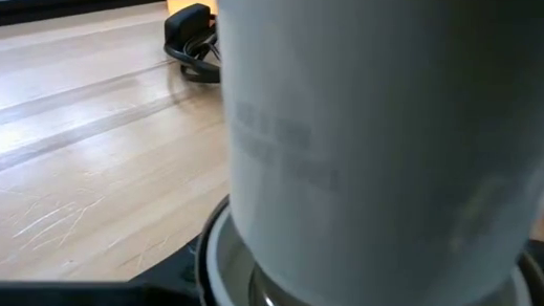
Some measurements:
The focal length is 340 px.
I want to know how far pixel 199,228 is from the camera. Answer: Roughly 15.9 cm.
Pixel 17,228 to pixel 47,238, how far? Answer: Roughly 1.6 cm.
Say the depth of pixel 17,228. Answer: Roughly 14.6 cm.
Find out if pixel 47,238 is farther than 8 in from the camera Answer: Nope.
